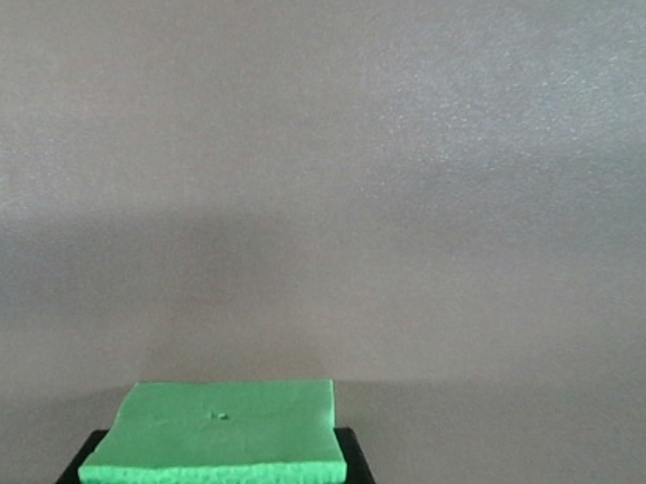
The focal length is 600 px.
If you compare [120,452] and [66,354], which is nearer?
[120,452]

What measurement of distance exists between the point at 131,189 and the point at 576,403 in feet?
0.489

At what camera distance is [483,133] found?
0.180m

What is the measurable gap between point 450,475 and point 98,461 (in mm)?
111

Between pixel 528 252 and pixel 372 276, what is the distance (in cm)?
4.6

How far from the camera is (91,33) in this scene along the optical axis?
0.561 feet

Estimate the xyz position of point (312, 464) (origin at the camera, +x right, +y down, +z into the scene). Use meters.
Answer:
(-0.003, 0.047, 0.128)

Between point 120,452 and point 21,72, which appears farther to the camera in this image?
point 21,72

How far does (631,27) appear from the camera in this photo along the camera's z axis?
0.180m

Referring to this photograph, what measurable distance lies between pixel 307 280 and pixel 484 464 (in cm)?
7.9

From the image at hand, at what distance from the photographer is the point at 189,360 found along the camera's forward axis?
0.596 feet

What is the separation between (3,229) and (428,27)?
5.52 inches

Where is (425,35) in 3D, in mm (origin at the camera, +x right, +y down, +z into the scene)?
(29, -60, 177)

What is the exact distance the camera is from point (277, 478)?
0.127 m

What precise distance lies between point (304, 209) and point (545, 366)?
0.284ft

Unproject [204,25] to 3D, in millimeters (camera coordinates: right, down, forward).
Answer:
(-35, -63, 173)

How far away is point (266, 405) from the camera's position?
164 mm

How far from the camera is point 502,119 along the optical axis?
7.10 inches

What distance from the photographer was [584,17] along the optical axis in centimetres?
17.9

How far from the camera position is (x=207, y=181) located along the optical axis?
0.177m
